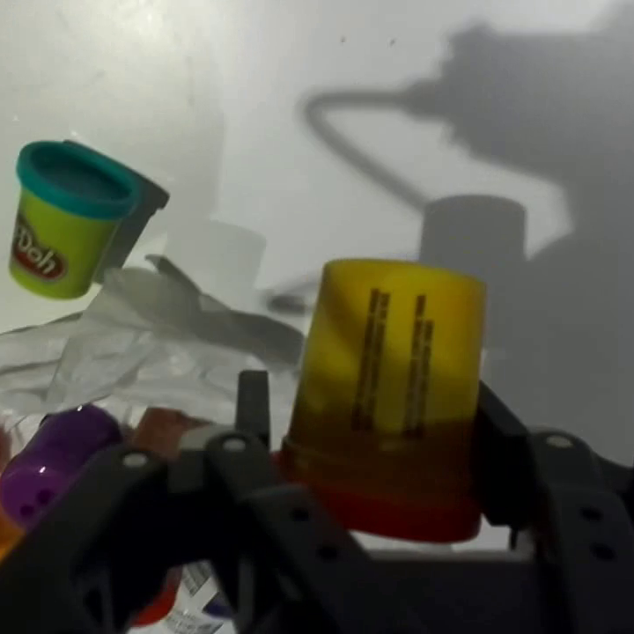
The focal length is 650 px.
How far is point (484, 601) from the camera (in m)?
0.087
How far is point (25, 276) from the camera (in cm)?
27.6
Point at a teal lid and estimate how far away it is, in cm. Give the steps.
Location: (67, 173)
Edge pixels: (19, 154), (137, 206)
Size in pixels = √((137 - 19)² + (206 - 154)²) = 129 px
True size ≈ 5.1 cm
Depth = focal length × true size / size in pixels = 650 × 5.1 / 129 = 25.7 cm
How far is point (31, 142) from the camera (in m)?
0.267
